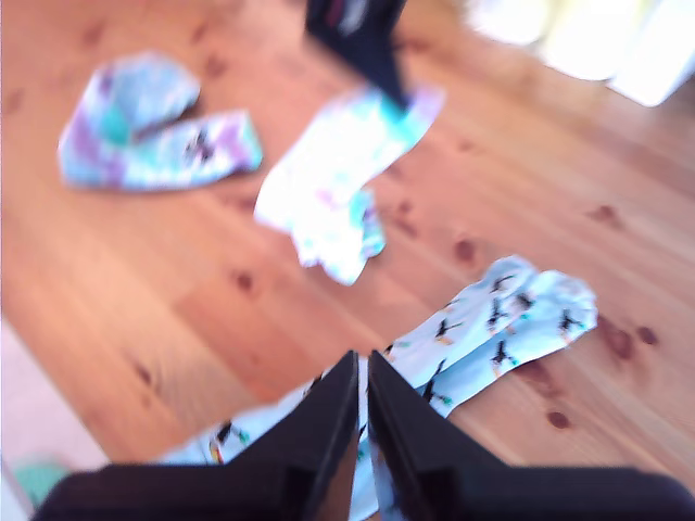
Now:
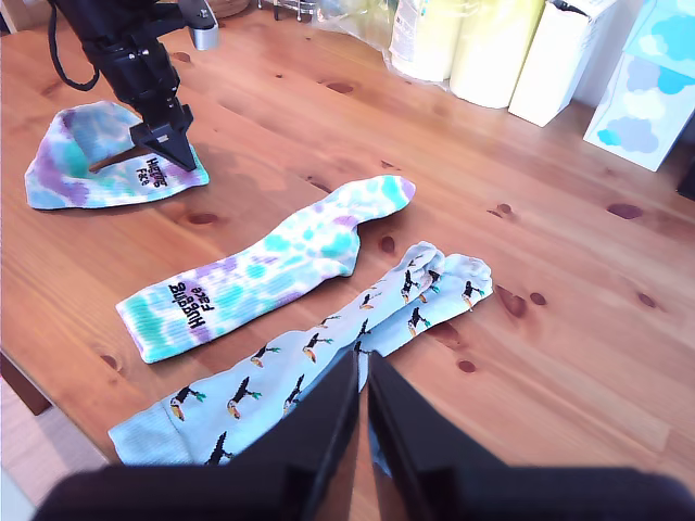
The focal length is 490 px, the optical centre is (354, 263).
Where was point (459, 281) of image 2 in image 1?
[555, 309]
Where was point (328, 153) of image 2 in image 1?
hidden
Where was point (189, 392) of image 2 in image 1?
[231, 430]
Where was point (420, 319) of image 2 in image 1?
[506, 357]
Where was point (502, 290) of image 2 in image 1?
[604, 322]
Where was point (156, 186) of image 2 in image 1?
[203, 163]
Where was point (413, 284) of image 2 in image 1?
[501, 316]
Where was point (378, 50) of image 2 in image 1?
[459, 1]
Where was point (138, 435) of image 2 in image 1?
hidden
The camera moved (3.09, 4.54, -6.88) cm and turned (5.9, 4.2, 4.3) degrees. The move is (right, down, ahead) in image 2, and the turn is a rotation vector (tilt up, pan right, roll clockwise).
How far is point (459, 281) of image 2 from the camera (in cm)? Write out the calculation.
In image 1: (555, 309)
Lens distortion: small
Corrected for the turn = (555, 309) rotated by (-5.9, -4.2, -4.3) degrees = (521, 345)
Parallax in y = 345 - 281 = 64 px
Pixels from centre = 345 - 263 = 82 px
Depth = (focal length · move down - pixels from centre · move ahead) / parallax = (490 · 4.54 - 82 · (-6.88)) / 64 = (2224.6 - (-564.16)) / 64 = 2788.76 / 64 = 43.6 cm
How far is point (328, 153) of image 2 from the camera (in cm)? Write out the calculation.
In image 1: hidden, so can't triangulate
Depth by eye ≈ 59.2 cm
